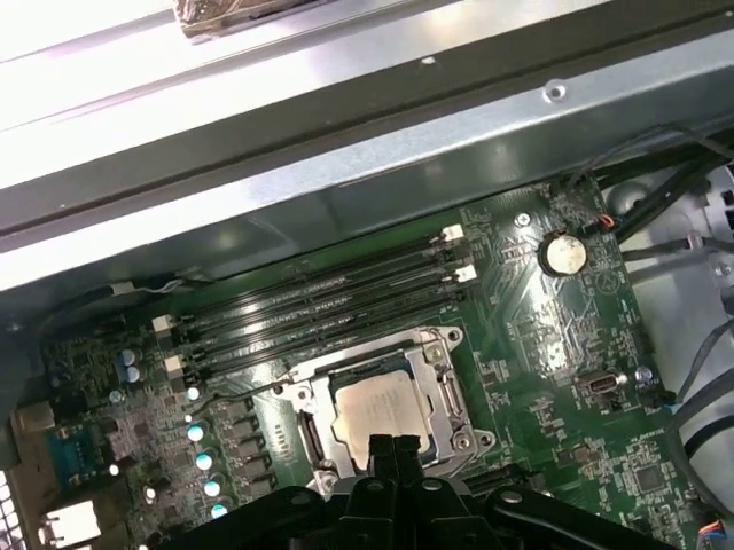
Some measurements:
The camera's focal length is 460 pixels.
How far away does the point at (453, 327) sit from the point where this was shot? roughly 9.1 inches
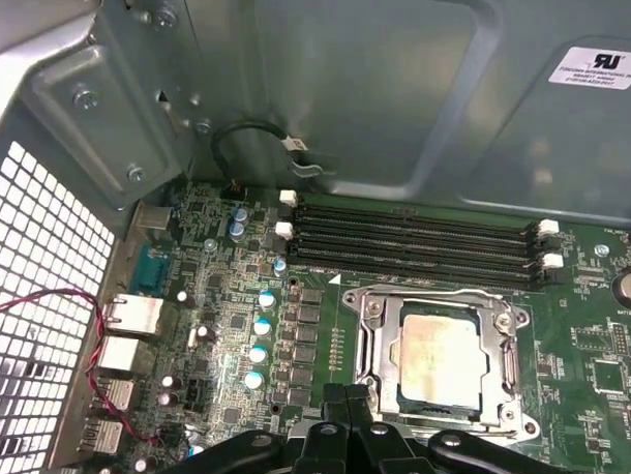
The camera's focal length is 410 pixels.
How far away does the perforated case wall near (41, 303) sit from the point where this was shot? roughly 5.8 inches
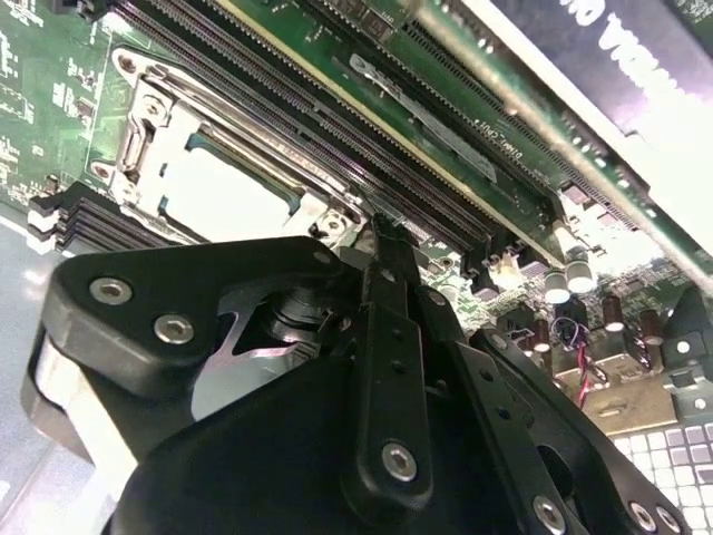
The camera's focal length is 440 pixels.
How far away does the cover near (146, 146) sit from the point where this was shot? roughly 6.0 inches
